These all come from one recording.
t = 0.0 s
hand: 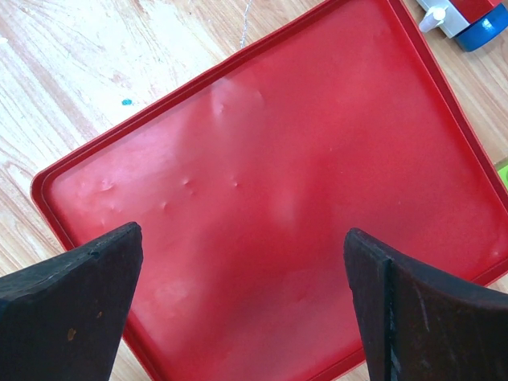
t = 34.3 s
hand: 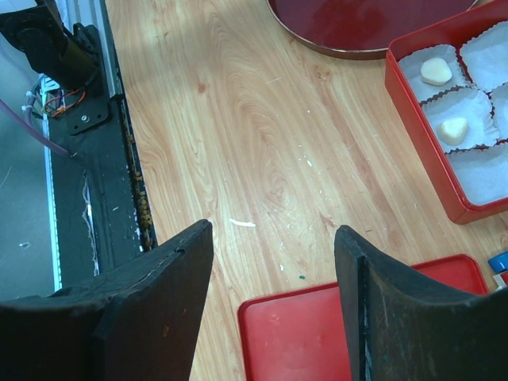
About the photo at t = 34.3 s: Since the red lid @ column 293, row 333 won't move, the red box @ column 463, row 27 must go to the left in the image to meet it.
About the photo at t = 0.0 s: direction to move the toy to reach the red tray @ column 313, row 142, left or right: left
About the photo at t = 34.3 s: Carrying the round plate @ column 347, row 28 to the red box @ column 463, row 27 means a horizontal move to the right in the frame.
